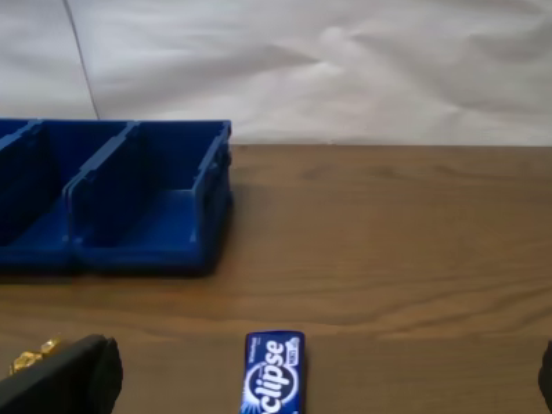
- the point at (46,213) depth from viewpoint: 49 centimeters
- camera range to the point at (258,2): 53 centimeters
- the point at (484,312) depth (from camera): 33 centimeters
